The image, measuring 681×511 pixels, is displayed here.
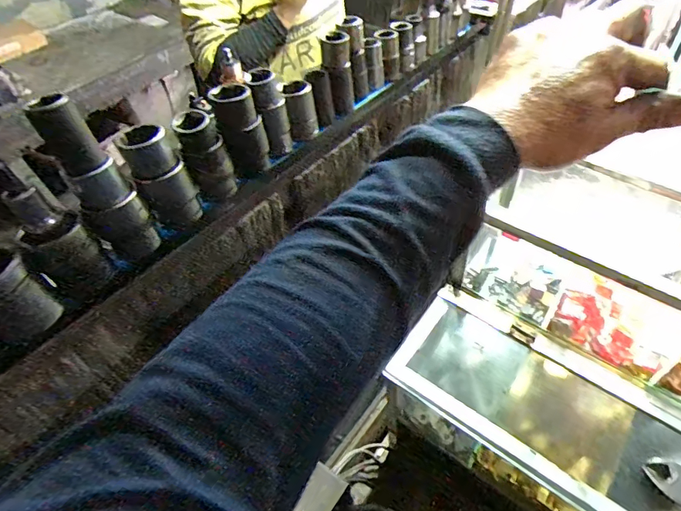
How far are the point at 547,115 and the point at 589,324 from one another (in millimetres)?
240

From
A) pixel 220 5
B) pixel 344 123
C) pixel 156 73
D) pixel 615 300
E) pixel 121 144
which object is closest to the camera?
pixel 121 144

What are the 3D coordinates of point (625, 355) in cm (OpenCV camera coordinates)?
(26.1, 9.1, 37.9)

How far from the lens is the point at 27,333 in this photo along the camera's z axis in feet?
0.796

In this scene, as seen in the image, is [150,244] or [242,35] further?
[242,35]

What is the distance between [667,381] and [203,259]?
1.294 ft

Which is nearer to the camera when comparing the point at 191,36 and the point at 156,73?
the point at 191,36

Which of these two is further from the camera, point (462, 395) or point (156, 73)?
point (156, 73)

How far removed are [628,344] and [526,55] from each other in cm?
28.3

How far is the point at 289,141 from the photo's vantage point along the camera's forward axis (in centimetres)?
33.1

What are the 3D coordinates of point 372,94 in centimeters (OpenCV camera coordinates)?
(2.9, -14.1, 38.4)

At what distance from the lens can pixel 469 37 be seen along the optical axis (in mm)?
471

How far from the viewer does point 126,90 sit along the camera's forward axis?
2.337 meters

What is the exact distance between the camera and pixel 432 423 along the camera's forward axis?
45.7 cm

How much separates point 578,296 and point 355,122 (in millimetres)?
279

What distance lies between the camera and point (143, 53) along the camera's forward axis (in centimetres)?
255.4

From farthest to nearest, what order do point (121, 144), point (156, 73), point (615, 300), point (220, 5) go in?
point (156, 73) > point (220, 5) > point (615, 300) > point (121, 144)

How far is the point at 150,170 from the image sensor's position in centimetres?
25.5

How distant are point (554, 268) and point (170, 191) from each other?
37.7 centimetres

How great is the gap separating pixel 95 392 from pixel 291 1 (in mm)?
942

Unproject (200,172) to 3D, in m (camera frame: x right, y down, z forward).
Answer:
(-0.086, -0.051, 0.278)

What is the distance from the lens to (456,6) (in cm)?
43.4

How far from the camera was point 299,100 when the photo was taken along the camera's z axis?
1.065ft
